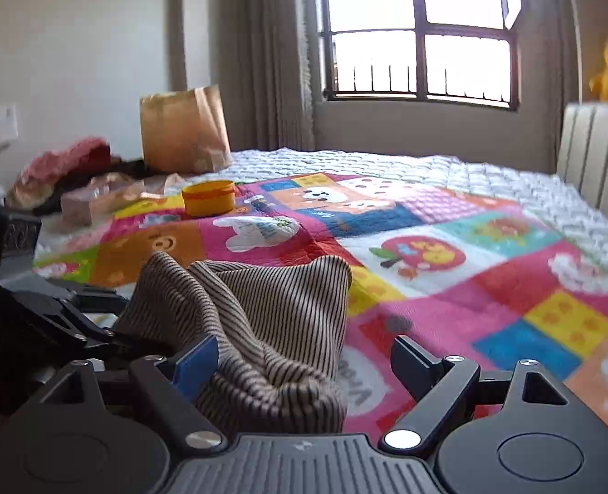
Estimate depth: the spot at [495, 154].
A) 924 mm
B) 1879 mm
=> B
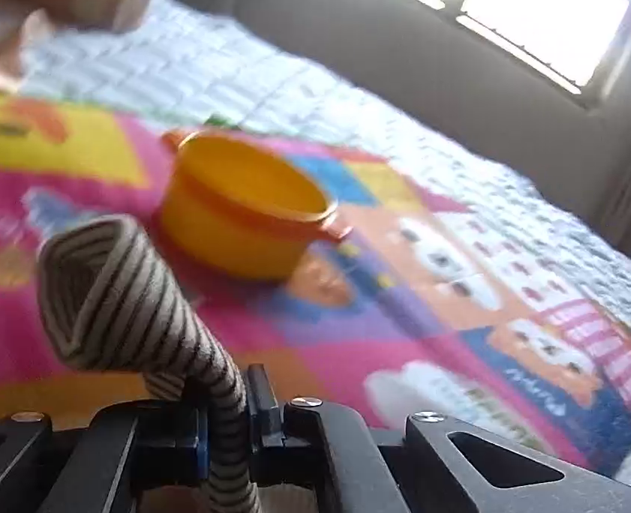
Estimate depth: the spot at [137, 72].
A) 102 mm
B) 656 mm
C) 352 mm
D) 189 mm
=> B
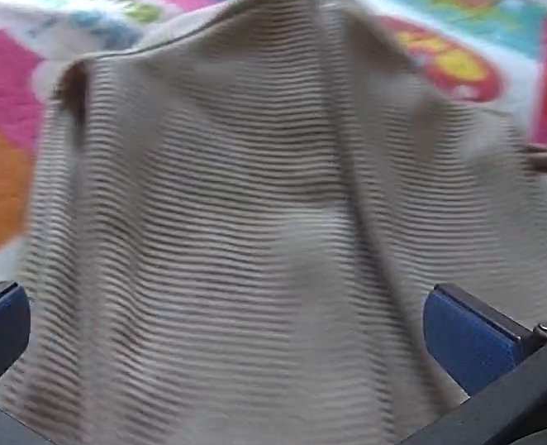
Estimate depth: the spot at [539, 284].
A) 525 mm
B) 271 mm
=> B
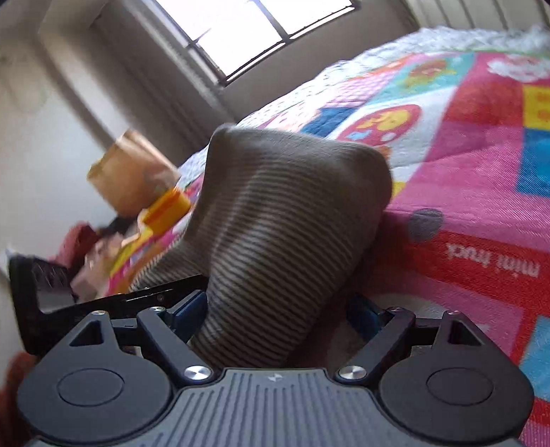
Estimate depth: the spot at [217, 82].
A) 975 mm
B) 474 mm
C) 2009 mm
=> C
